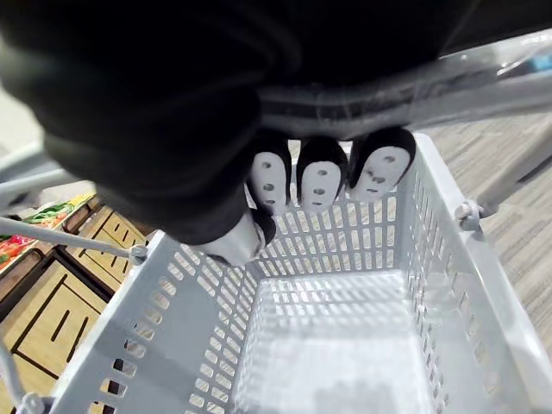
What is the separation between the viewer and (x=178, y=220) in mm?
66

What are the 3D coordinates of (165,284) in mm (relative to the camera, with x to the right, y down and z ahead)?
(-97, 62, 241)

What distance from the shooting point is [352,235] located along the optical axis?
1.078ft

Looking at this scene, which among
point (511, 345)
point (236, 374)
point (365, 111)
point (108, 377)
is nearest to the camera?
point (365, 111)

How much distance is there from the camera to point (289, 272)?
0.390 meters

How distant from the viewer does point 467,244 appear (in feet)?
0.395

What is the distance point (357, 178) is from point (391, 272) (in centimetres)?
30.0

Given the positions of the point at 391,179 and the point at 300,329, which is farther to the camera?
the point at 300,329

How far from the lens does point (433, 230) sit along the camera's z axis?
17.4 centimetres

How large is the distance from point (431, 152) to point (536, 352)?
14.4 cm

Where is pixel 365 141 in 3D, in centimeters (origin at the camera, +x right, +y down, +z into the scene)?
(2.7, -2.1, 7.3)

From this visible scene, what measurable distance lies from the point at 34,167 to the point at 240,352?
12.56 inches

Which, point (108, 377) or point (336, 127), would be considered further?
point (108, 377)

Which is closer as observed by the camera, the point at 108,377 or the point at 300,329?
the point at 108,377

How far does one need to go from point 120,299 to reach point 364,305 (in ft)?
0.891

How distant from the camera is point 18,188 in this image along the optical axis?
78mm

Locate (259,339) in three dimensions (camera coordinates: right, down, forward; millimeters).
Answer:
(-14, 162, 345)

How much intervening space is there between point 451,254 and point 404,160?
0.094m

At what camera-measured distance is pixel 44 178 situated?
7.4 cm

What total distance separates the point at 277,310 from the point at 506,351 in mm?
298

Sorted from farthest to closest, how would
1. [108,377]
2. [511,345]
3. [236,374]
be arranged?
[236,374], [108,377], [511,345]

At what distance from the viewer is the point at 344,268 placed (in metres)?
0.364

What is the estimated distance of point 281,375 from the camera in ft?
1.013
